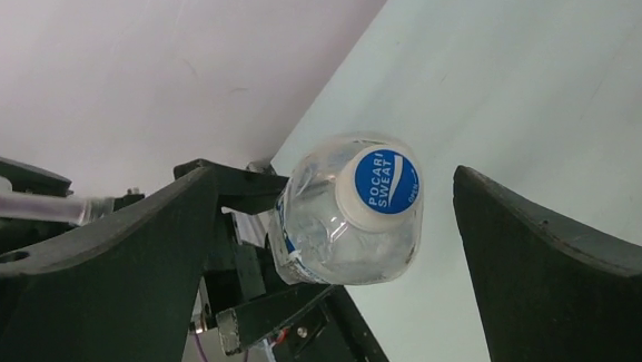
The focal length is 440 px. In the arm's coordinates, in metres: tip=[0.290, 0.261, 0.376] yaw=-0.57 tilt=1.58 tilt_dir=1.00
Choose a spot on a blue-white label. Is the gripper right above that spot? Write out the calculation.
Blue-white label: pixel (385, 176)
Where the gripper would land: (382, 204)
Offset right in the image ≈ 0.004 m
Offset up in the image ≈ 0.011 m
Image right, in the arm's axes = (cos(yaw), sin(yaw)) = (cos(-0.57), sin(-0.57)) = (0.842, -0.540)
Image up, in the arm's axes = (-sin(yaw), cos(yaw)) = (0.540, 0.842)
Move = offset right × image right + offset up × image up = 0.004 × (0.842, -0.540) + 0.011 × (0.540, 0.842) = (0.009, 0.007) m
Goal = tip + move = (0.290, 0.261) + (0.009, 0.007) = (0.299, 0.268) m
Distance to move = √(0.009² + 0.007²) = 0.011 m
Lined up (within 0.02 m)? 0.011 < 0.02, so yes
